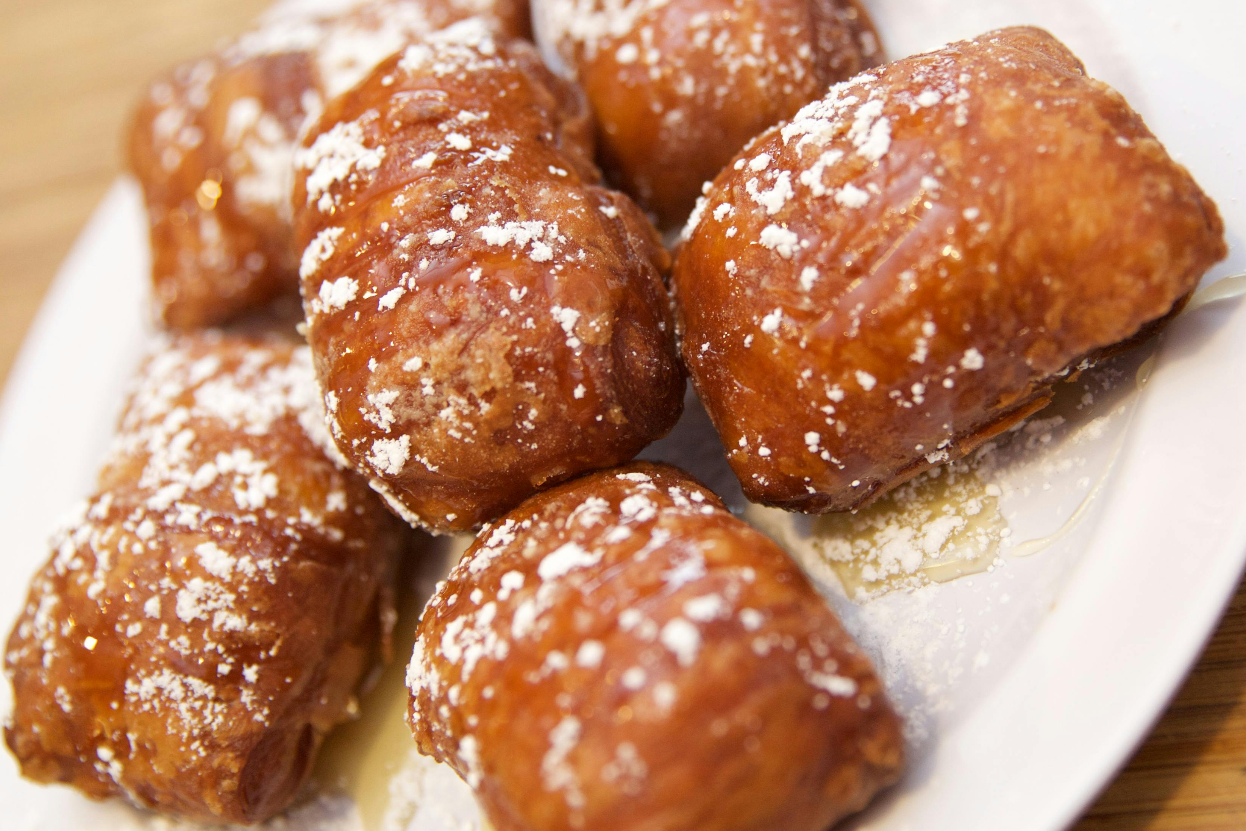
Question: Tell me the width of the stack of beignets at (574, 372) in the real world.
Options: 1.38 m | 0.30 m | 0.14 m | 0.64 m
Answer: 0.14 m

